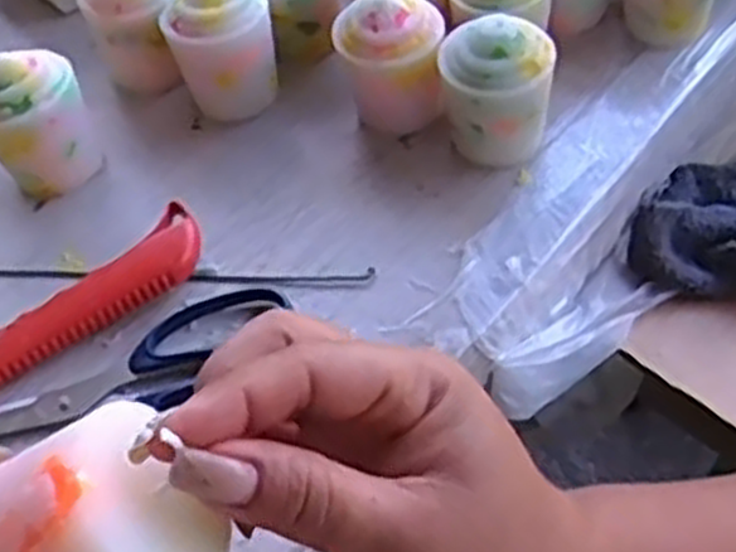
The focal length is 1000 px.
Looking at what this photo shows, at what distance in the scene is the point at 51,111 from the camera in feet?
1.663

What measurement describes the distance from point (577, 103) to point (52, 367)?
305mm

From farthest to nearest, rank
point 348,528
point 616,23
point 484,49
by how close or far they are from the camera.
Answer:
point 616,23 → point 484,49 → point 348,528

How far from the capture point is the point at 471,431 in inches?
10.44

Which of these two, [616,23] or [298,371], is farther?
[616,23]

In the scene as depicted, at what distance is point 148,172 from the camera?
54.5 centimetres

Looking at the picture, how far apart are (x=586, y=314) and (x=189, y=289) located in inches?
7.79

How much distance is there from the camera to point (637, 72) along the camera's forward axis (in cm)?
56.5

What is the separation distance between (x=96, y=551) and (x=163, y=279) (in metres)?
0.260

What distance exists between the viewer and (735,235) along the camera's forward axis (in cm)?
56.1

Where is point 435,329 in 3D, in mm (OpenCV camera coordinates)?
(32, 24, 465)

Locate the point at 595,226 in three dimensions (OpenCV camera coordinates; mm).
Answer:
(117, -26, 510)

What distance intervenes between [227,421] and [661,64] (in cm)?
40.8

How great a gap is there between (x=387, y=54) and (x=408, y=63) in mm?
12

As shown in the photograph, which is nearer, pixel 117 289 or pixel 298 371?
pixel 298 371

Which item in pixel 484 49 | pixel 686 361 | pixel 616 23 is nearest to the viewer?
pixel 484 49

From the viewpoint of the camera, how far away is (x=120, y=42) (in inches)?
22.12

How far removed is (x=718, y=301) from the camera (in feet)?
1.842

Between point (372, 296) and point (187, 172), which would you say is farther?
point (187, 172)

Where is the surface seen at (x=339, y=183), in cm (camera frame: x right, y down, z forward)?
(-1.5, -5.0, 53.2)

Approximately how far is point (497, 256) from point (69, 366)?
0.205 m

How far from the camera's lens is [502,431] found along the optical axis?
0.274m

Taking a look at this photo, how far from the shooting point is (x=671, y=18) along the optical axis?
548 millimetres
